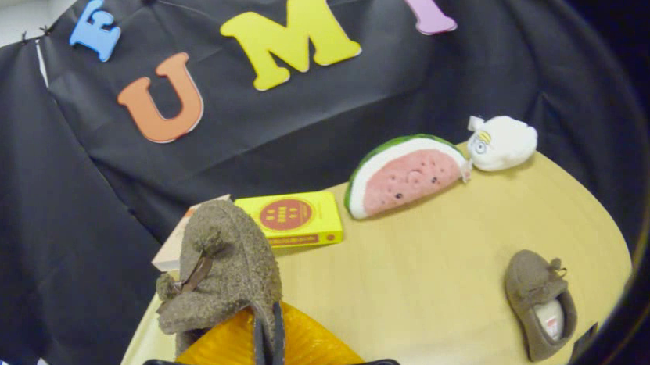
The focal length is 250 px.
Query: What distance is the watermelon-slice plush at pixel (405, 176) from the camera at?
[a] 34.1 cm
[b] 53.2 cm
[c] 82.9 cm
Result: b
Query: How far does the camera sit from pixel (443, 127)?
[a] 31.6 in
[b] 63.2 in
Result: a
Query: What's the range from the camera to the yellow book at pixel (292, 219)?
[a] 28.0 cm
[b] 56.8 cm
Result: b
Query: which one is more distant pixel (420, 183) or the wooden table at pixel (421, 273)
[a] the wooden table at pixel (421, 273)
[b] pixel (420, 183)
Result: b
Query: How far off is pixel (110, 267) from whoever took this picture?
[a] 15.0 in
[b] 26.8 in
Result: b
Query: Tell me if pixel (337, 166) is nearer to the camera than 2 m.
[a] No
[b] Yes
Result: b
